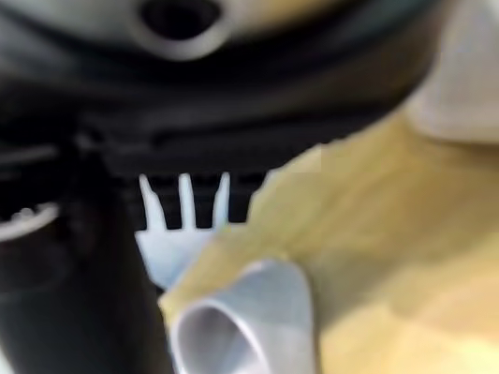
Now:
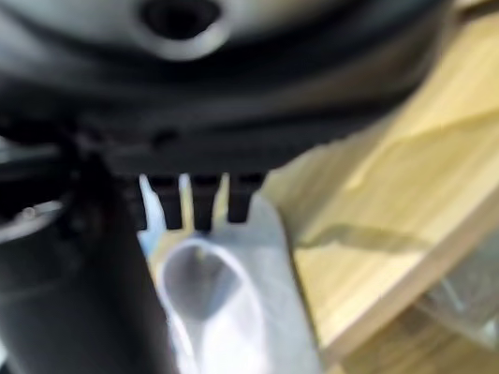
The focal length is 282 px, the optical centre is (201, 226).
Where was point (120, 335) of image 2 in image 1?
on the gripper
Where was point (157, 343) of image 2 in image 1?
on the gripper
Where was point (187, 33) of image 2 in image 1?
on the gripper
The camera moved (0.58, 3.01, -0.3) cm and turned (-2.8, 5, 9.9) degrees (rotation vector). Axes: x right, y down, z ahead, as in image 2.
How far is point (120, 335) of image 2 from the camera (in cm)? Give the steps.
Same point in image 1: it moves with the camera, so can't triangulate
Depth by eye ~ 6.6 cm
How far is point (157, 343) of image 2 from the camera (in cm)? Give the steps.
Same point in image 1: it moves with the camera, so can't triangulate
Depth by eye ~ 7.7 cm
